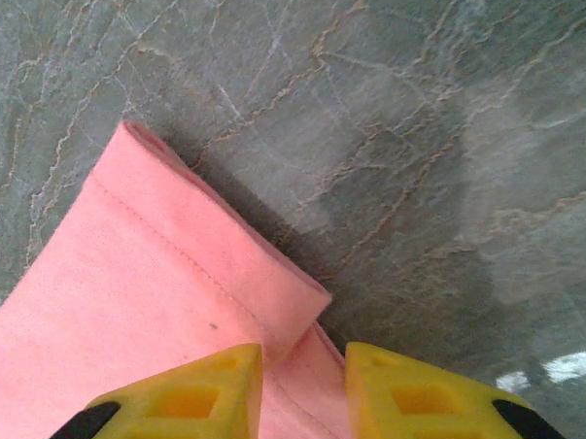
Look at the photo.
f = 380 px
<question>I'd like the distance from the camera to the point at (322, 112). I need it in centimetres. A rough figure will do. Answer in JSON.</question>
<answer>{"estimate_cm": 9}</answer>
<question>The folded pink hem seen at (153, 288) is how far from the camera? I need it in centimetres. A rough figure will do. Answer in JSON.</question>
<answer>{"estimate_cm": 10}</answer>
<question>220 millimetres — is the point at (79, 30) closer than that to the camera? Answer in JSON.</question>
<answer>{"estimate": true}</answer>
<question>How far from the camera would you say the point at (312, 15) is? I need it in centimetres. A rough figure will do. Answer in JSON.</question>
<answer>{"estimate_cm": 9}</answer>
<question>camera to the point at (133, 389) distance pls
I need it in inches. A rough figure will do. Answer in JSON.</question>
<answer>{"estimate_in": 3}</answer>
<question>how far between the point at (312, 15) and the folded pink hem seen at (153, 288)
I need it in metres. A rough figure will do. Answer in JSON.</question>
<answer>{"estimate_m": 0.08}</answer>
